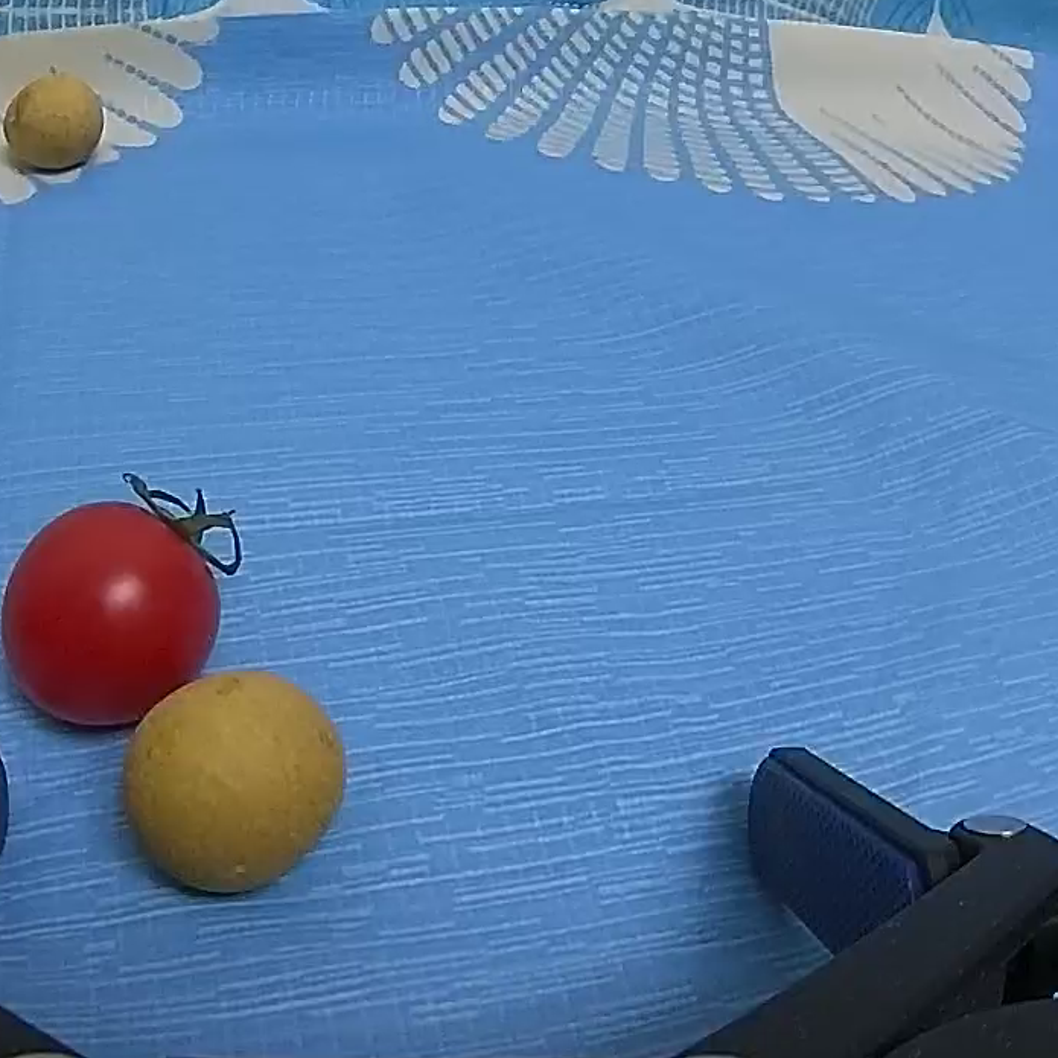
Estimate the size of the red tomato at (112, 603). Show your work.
Actual size ≈ 3.5 cm
Opposite edges: (78, 725), (145, 491)
Size in pixels = sqrt((145 - 78)^2 + (725 - 491)^2) = 243 px
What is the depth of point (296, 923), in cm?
13.5
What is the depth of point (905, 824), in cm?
10.0
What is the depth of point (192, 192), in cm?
28.0
